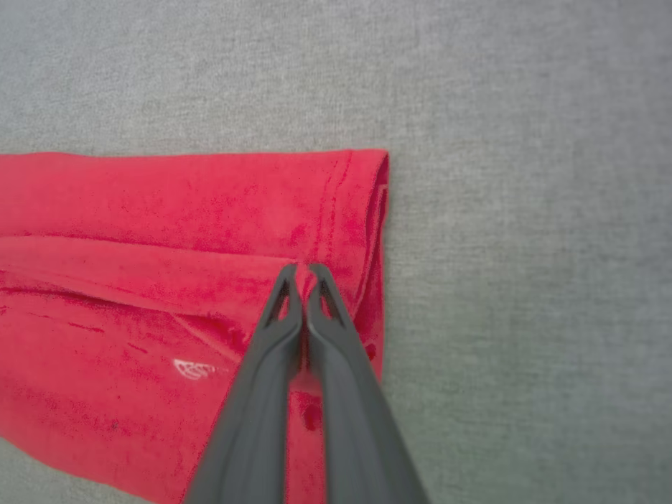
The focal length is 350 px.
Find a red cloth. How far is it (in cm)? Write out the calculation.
Position in the image: (67, 332)
Endpoints: (114, 158), (116, 486)
Size in the image = √((116 - 114)² + (486 - 158)²) = 328 px
Real size ≈ 15.3 cm
Distance = focal length · real size / size in the image = 350 · 15.3 / 328 = 16.3 cm
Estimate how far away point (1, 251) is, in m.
0.18
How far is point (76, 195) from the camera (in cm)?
17.3
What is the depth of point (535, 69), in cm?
12.9
